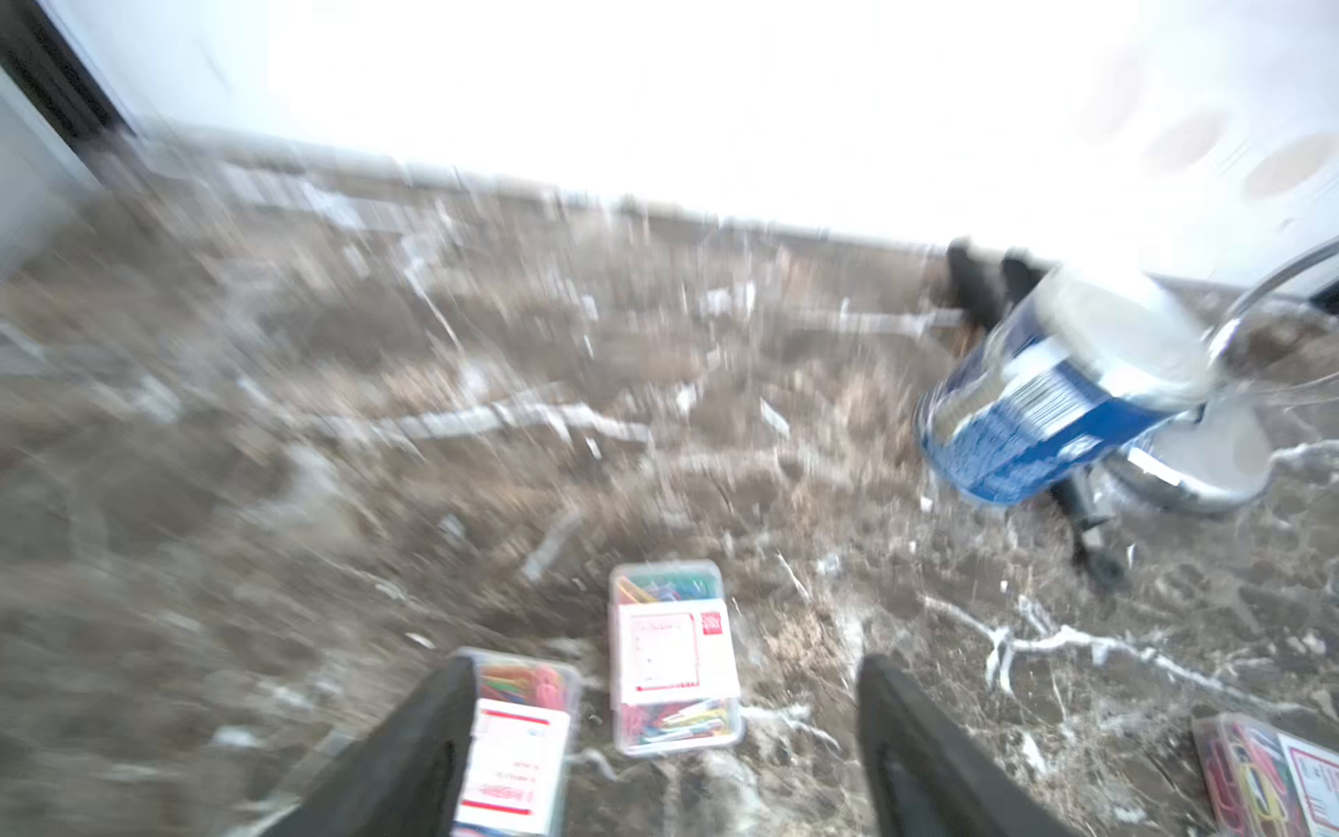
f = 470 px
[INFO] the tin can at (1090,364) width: 82 mm
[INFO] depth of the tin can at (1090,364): 213 mm
